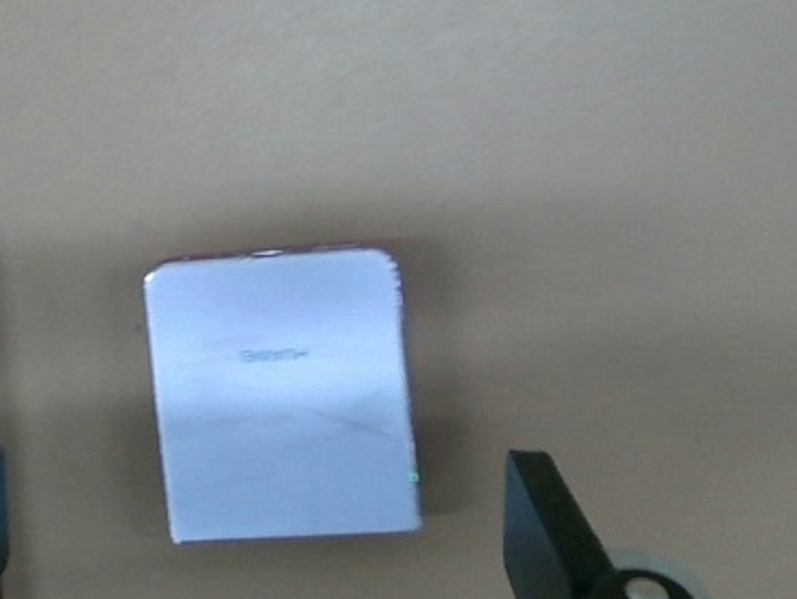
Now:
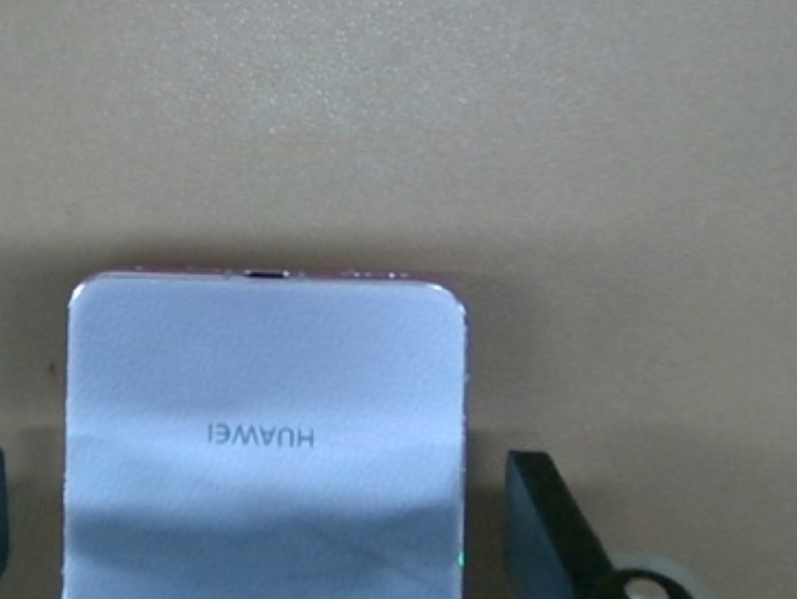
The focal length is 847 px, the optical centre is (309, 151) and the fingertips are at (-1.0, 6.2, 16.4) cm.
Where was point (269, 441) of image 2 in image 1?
[279, 358]
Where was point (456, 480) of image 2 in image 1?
[400, 370]
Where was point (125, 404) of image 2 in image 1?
[186, 344]
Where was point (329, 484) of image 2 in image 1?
[320, 381]
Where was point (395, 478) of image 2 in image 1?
[361, 373]
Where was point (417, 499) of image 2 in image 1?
[376, 385]
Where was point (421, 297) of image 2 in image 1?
[365, 259]
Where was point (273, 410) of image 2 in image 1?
[279, 339]
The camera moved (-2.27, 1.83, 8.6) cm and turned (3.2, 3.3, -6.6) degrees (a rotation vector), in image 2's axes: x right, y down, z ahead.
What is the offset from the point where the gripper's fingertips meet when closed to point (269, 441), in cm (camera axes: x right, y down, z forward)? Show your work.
Match in image 1: (279, 358)
Lens distortion: small
With the camera's turn undone = (279, 358) rotated by (-3.2, -3.3, 6.6) degrees = (202, 402)
Parallax in x = 202 - 269 = -67 px
Pixels from centre = 202 - 309 = -107 px
Depth = (focal length · move right - pixels from centre · move ahead) / parallax = (847 · (-2.27) - (-107) · 8.6) / (-67) = (-1922.69 - (-920.2)) / (-67) = -1002.49 / (-67) = 15.0 cm
Right of the camera = (x - centre x) · depth / focal length = (269 - 309) · 15.0 / 847 = -0.7 cm
Down from the camera = (y - centre y) · depth / focal length = (441 - 151) · 15.0 / 847 = 5.1 cm
From the fingertips = (right, down, depth) - fingertips = (-0.7, 5.1, 15.0) - (-1.0, 6.2, 16.4) = (0.3, -1.1, -1.4) cm
Between the fingers? maybe
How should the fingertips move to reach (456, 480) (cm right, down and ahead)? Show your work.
Match in image 1: (400, 370)
Lens distortion: small
With the camera's turn undone = (400, 370) rotated by (-3.2, -3.3, 6.6) degrees = (323, 427)
Parallax in x = 323 - 456 = -133 px
Pixels from centre = 323 - 309 = 14 px
Depth = (focal length · move right - pixels from centre · move ahead) / parallax = (847 · (-2.27) - 14 · 8.6) / (-133) = (-1922.69 - 120.4) / (-133) = -2043.09 / (-133) = 15.4 cm
Right of the camera = (x - centre x) · depth / focal length = (456 - 309) · 15.4 / 847 = 2.7 cm
Down from the camera = (y - centre y) · depth / focal length = (480 - 151) · 15.4 / 847 = 6.0 cm
From the fingertips = (right, down, depth) - fingertips = (2.7, 6.0, 15.4) - (-1.0, 6.2, 16.4) = (3.7, -0.2, -1.0) cm
Between the fingers? maybe
